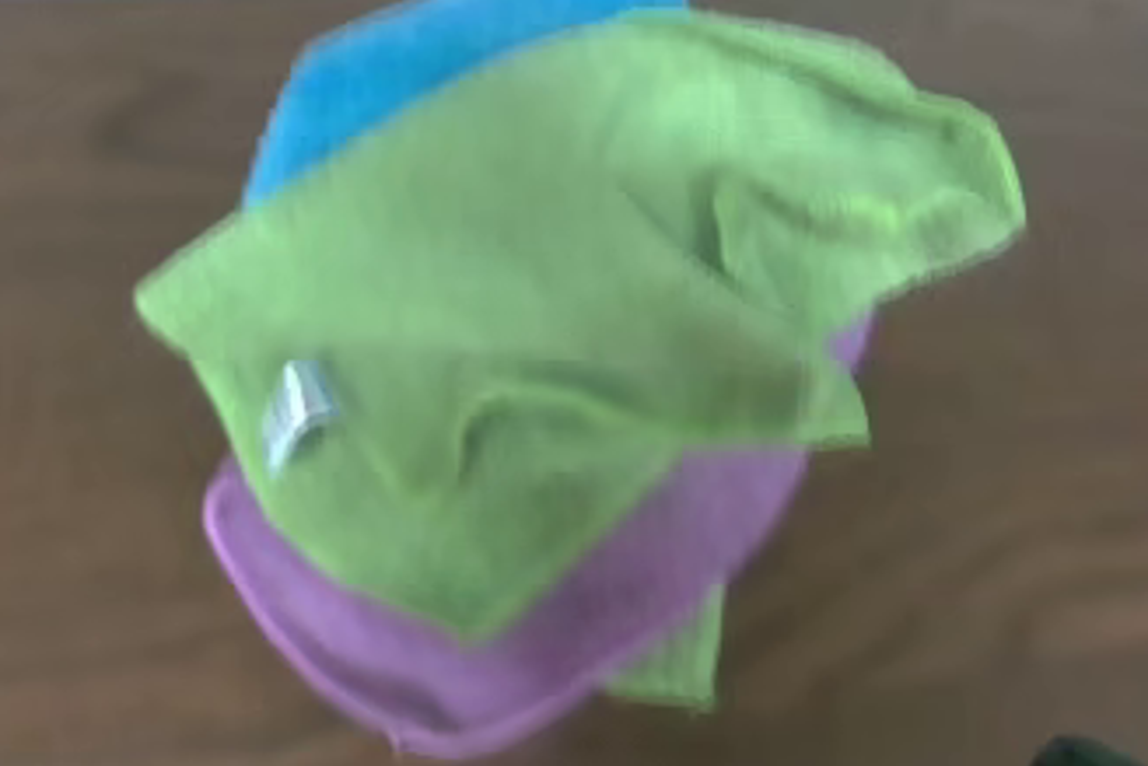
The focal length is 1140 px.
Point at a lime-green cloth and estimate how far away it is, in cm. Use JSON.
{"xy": [565, 271], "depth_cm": 29.3}
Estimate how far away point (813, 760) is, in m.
0.340
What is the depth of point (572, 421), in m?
0.298
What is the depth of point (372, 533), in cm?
33.8
